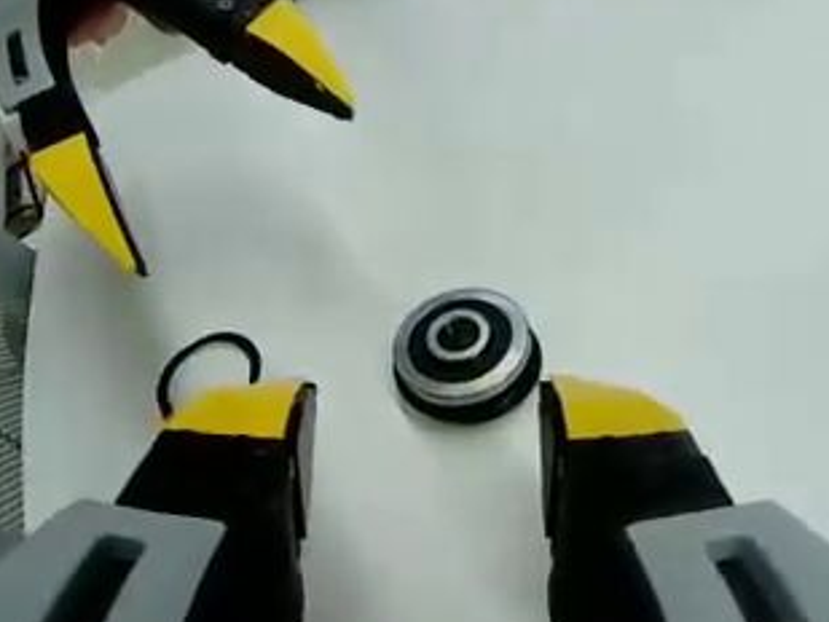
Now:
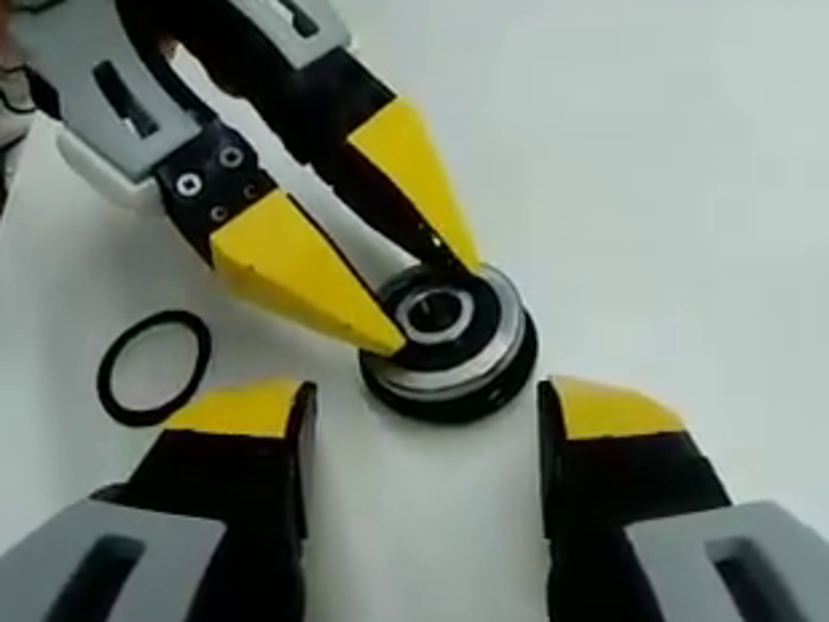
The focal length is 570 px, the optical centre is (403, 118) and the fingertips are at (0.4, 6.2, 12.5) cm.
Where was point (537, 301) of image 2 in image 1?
[538, 321]
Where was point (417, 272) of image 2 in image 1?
[444, 298]
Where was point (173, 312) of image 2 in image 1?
[224, 334]
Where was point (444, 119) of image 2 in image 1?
[454, 143]
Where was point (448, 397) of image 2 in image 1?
[463, 403]
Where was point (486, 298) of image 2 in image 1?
[500, 322]
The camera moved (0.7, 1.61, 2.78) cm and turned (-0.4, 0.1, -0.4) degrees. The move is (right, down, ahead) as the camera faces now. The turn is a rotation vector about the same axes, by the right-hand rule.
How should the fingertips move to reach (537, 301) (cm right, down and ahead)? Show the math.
Same point in image 1: (538, 321)
Lens distortion: too large to triangulate
Estimated depth ≈ 14.9 cm
Right of the camera ≈ 3.7 cm
Down from the camera ≈ 5.1 cm
Offset = (right, down, depth) - fingertips = (3.7, 5.1, 14.9) - (0.4, 6.2, 12.5) = (3.3, -1.1, 2.4) cm
Would the fingertips close on that exact spot? no
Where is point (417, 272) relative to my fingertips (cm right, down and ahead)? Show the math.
Same point in image 1: (444, 298)
Lens distortion: too large to triangulate
Estimated depth ≈ 14.6 cm
Right of the camera = (x - centre x) * depth / focal length = (417 - 403) * 14.6 / 570 = 0.4 cm
Down from the camera = (y - centre y) * depth / focal length = (272 - 118) * 14.6 / 570 = 3.9 cm
Offset = (right, down, depth) - fingertips = (0.4, 3.9, 14.6) - (0.4, 6.2, 12.5) = (0.0, -2.3, 2.1) cm
Would the fingertips close on that exact spot? no
